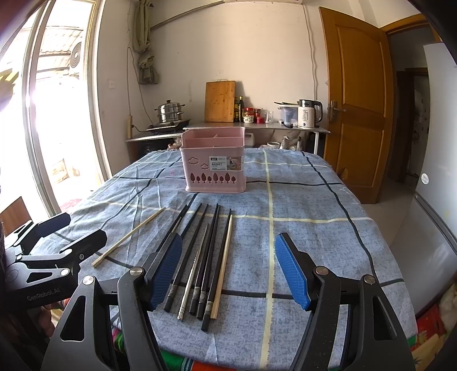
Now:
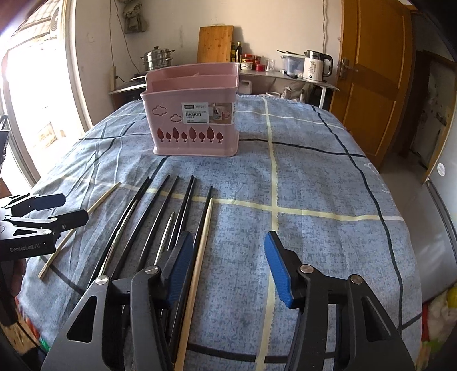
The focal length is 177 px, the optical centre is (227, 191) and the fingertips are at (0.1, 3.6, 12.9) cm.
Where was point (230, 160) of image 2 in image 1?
[242, 194]
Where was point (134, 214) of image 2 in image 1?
[180, 225]
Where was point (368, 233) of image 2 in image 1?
[337, 228]
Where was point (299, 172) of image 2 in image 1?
[287, 198]
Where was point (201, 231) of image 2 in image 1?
[227, 231]
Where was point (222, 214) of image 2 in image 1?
[239, 222]
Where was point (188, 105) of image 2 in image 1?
[213, 157]
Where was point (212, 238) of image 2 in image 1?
[234, 234]
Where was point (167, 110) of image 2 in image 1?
[199, 161]
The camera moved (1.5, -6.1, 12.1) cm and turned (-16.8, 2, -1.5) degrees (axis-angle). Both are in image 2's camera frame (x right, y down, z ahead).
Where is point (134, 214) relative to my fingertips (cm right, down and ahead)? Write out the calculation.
In image 1: (180, 225)
Lens distortion: large, but it has little effect on this depth
With the camera's turn undone = (180, 225) rotated by (16.8, -2, 1.5) degrees = (174, 171)
Disparity in y = 171 − 214 = -43 px
Pixels from centre = 171 − 191 = -20 px
Depth = (focal length × move down − pixels from centre × move ahead) / disparity = (177 × (-6.1) − (-20) × 12.1) / (-43) = (-1079.7 − (-242)) / (-43) = -837.7 / (-43) = 19.5 cm
Right of the camera ≈ -11.5 cm
Down from the camera ≈ 2.8 cm
From the fingertips = (right, down, depth) − fingertips = (-11.5, 2.8, 19.5) − (0.1, 3.6, 12.9) = (-11.6, -0.8, 6.6) cm
Is that point where the fingertips would close? no
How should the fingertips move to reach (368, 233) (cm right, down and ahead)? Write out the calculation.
In image 1: (337, 228)
Lens distortion: large, but it has little effect on this depth
With the camera's turn undone = (337, 228) rotated by (16.8, -2, 1.5) degrees = (326, 178)
Disparity in y = 178 − 233 = -55 px
Pixels from centre = 178 − 191 = -13 px
Depth = (focal length × move down − pixels from centre × move ahead) / disparity = (177 × (-6.1) − (-13) × 12.1) / (-55) = (-1079.7 − (-157.3)) / (-55) = -922.4 / (-55) = 16.8 cm
Right of the camera ≈ 18.1 cm
Down from the camera ≈ 5.3 cm
From the fingertips = (right, down, depth) − fingertips = (18.1, 5.3, 16.8) − (0.1, 3.6, 12.9) = (18.0, 1.7, 3.9) cm
Is that point where the fingertips would close? no
